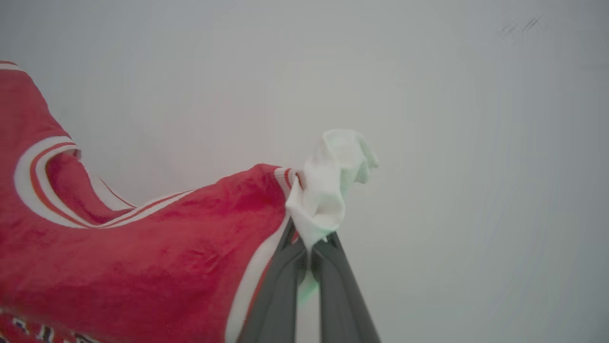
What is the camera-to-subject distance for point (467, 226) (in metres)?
0.260

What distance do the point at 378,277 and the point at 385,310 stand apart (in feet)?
0.134

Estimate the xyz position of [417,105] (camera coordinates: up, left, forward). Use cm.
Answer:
(9.9, -12.9, 27.0)

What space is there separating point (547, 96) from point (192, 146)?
44.8 centimetres

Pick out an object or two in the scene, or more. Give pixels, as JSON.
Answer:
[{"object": "garment", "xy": [142, 247]}]

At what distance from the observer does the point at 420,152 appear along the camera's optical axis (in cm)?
26.8

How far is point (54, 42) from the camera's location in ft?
1.245

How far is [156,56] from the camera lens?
33.0cm

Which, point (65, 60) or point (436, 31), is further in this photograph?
point (65, 60)

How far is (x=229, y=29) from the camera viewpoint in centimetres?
31.1

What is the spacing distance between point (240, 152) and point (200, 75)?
0.397 feet

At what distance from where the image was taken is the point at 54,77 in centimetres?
36.7

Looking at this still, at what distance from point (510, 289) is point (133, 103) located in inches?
21.35

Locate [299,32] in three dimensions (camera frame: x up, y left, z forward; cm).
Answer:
(20.0, 0.8, 29.5)

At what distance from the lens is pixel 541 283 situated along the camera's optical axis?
0.811 ft

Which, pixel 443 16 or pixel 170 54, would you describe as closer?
pixel 443 16

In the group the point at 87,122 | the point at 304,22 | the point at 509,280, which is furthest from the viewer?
the point at 87,122

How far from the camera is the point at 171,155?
0.329 metres
